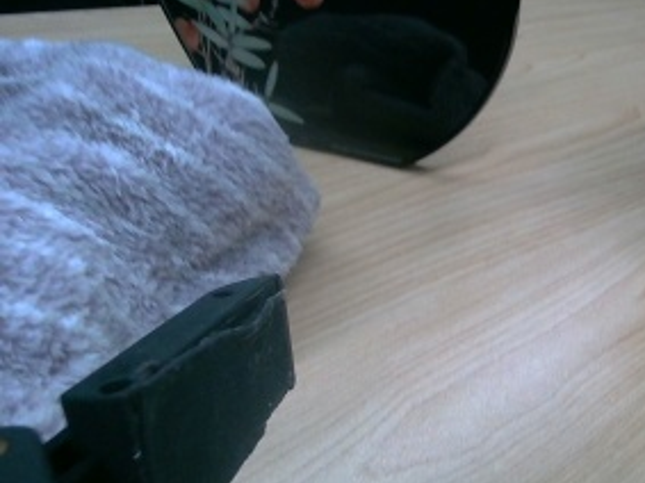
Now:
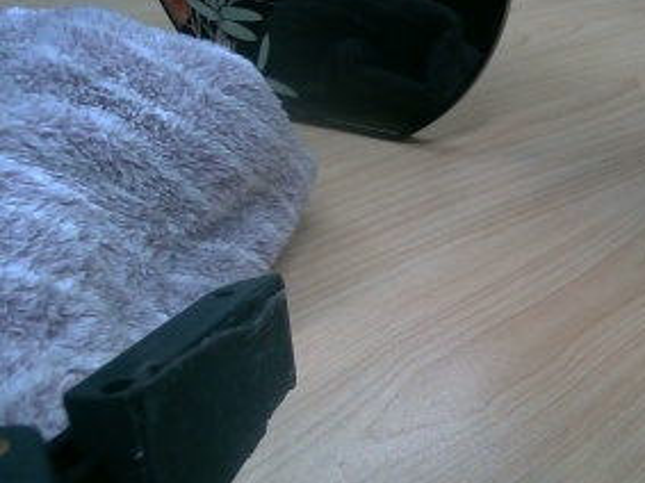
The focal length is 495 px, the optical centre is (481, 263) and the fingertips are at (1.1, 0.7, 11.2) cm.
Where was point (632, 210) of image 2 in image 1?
[631, 244]
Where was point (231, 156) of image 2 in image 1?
[237, 190]
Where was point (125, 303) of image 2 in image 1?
[127, 336]
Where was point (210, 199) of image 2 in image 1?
[216, 232]
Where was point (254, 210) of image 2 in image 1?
[257, 242]
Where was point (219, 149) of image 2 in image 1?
[226, 184]
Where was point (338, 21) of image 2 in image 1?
[345, 49]
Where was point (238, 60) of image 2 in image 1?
[247, 97]
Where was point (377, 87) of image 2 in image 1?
[382, 115]
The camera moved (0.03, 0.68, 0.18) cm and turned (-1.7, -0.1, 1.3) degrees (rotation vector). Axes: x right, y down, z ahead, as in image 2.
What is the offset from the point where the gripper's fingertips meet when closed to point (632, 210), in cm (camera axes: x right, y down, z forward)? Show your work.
Match in image 1: (631, 244)
Lens distortion: small
With the camera's turn undone = (631, 244) rotated by (1.7, 0.1, -1.3) degrees = (632, 226)
Disparity in y = 226 - 210 = 16 px
Pixels from centre = 226 - 263 = -37 px
Depth = (focal length * move down - pixels from centre * move ahead) / disparity = (495 * 0.68 - (-37) * 0.18) / 16 = (336.6 - (-6.66)) / 16 = 343.26 / 16 = 21.5 cm
Right of the camera = (x - centre x) * depth / focal length = (632 - 481) * 21.5 / 495 = 6.6 cm
Down from the camera = (y - centre y) * depth / focal length = (210 - 263) * 21.5 / 495 = -2.3 cm
Offset = (right, down, depth) - fingertips = (6.6, -2.3, 21.5) - (1.1, 0.7, 11.2) = (5.5, -3.0, 10.3) cm
Would the fingertips close on that exact spot? no
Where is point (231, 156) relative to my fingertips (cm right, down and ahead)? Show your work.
Match in image 1: (237, 190)
Lens distortion: small
With the camera's turn undone = (237, 190) rotated by (1.7, 0.1, -1.3) degrees = (235, 181)
Disparity in y = 181 - 156 = 25 px
Pixels from centre = 181 - 263 = -82 px
Depth = (focal length * move down - pixels from centre * move ahead) / disparity = (495 * 0.68 - (-82) * 0.18) / 25 = (336.6 - (-14.76)) / 25 = 351.36 / 25 = 14.1 cm
Right of the camera = (x - centre x) * depth / focal length = (231 - 481) * 14.1 / 495 = -7.1 cm
Down from the camera = (y - centre y) * depth / focal length = (156 - 263) * 14.1 / 495 = -3.0 cm
Offset = (right, down, depth) - fingertips = (-7.1, -3.0, 14.1) - (1.1, 0.7, 11.2) = (-8.2, -3.7, 2.9) cm
Would the fingertips close on that exact spot? no
